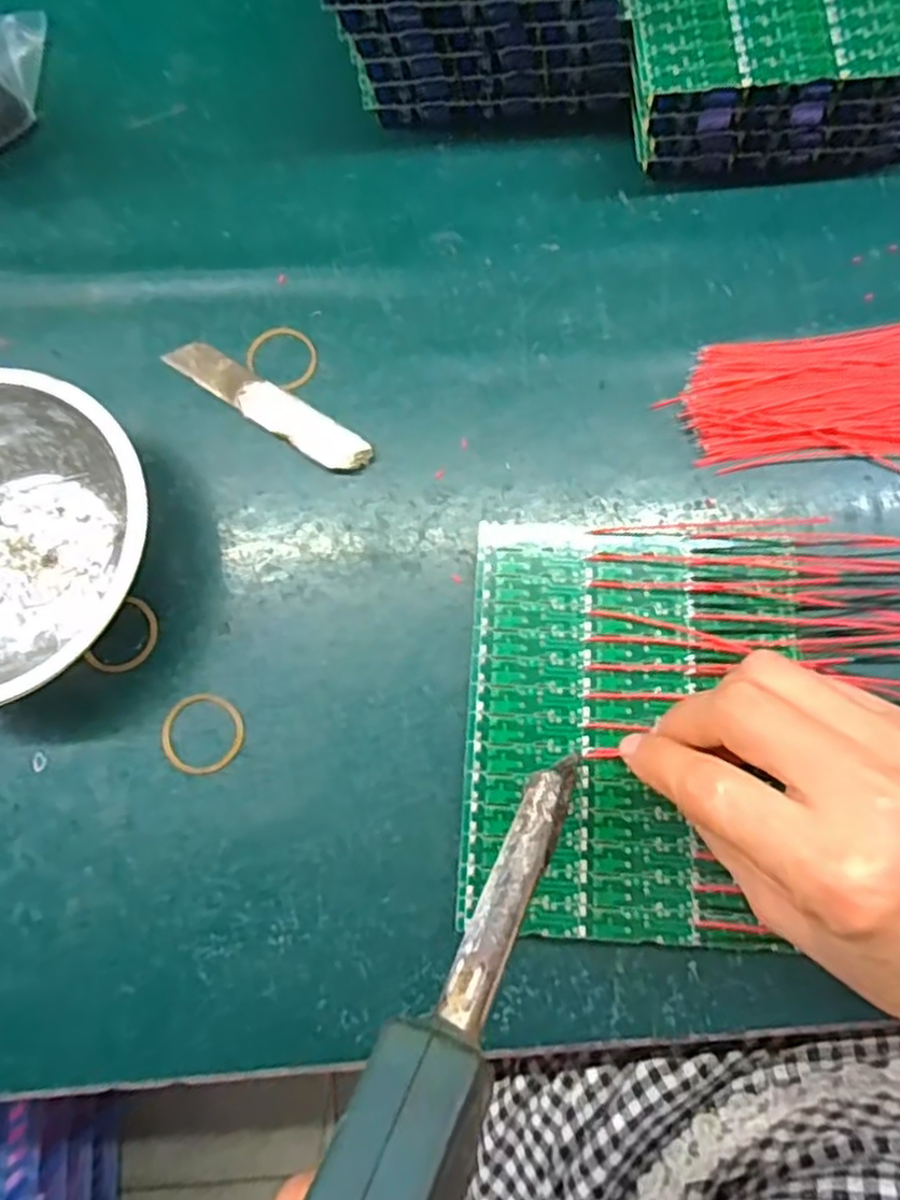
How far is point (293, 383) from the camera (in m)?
0.34
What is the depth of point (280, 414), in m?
0.33
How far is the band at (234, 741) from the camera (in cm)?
29.7
